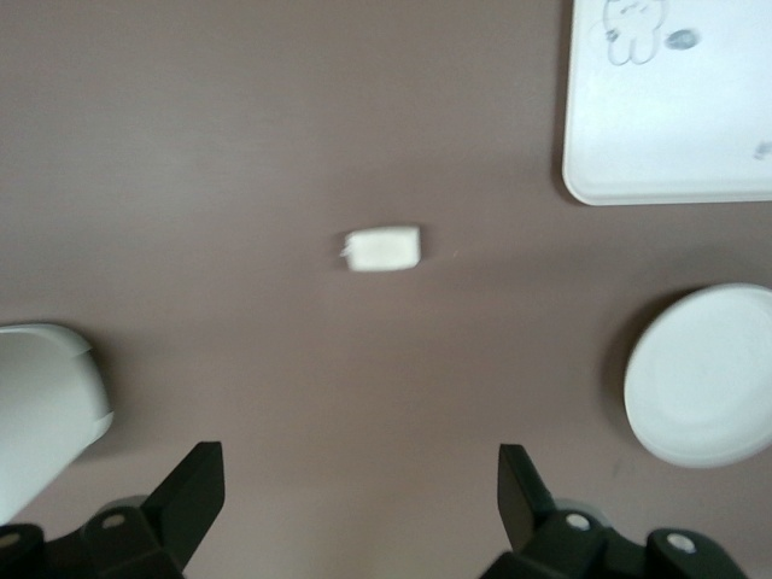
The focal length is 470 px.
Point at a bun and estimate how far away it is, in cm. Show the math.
Location: (385, 247)
Opposite edges: (380, 227), (383, 272)
Size in pixels = √((383 − 380)² + (272 − 227)²) = 45 px
Physical size ≈ 4.0 cm
Distance = focal length × physical size / size in pixels = 470 × 4.0 / 45 = 41.8 cm
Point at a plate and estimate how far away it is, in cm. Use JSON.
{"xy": [706, 376], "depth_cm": 50.3}
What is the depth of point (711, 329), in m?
0.486
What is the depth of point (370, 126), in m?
0.422
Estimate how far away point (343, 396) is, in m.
0.493
